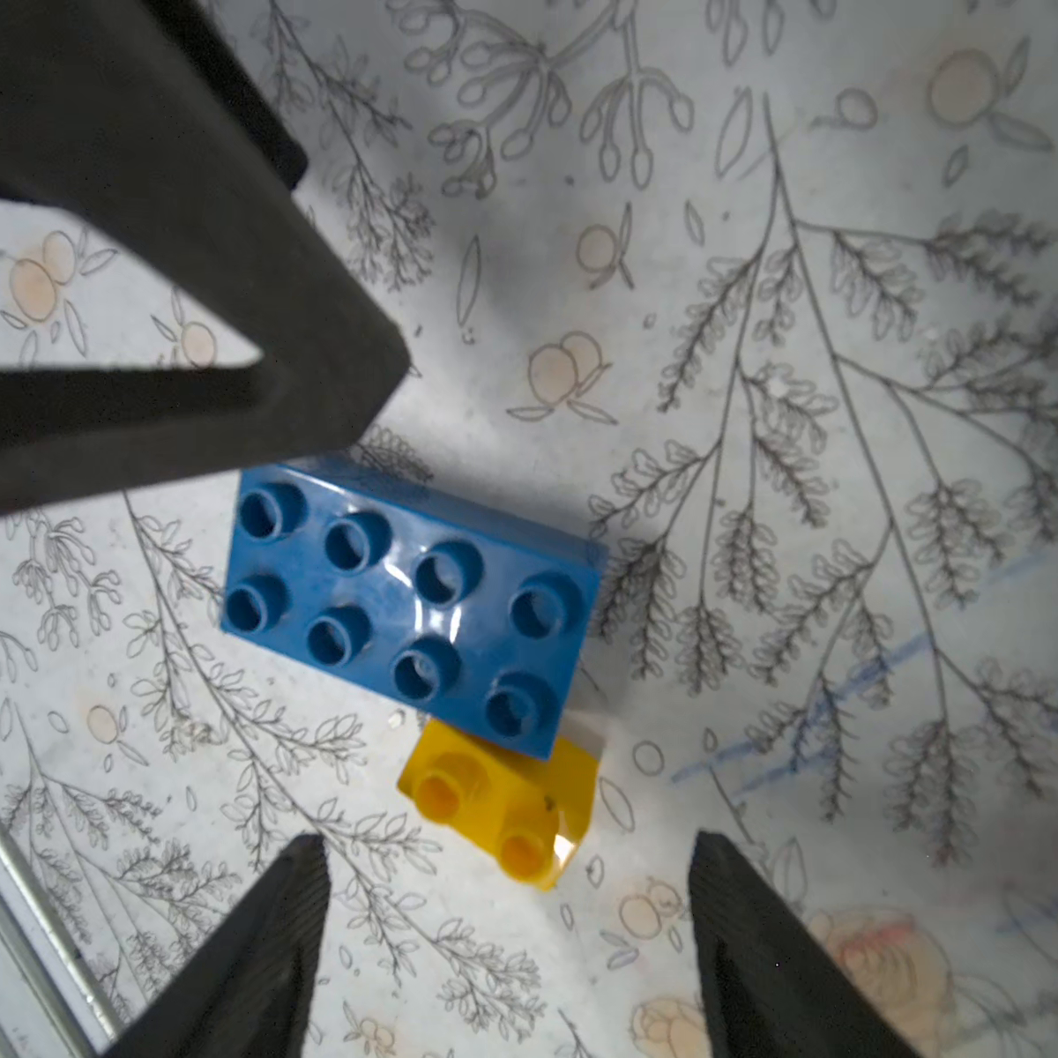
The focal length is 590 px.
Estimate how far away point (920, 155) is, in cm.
8.8
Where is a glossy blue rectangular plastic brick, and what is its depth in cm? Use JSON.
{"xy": [413, 606], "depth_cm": 9.9}
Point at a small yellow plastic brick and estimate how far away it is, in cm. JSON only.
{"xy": [474, 778], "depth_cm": 10.1}
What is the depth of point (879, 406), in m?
0.094
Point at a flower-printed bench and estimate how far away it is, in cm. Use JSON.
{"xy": [860, 275], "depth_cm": 9.2}
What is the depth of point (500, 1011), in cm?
13.0
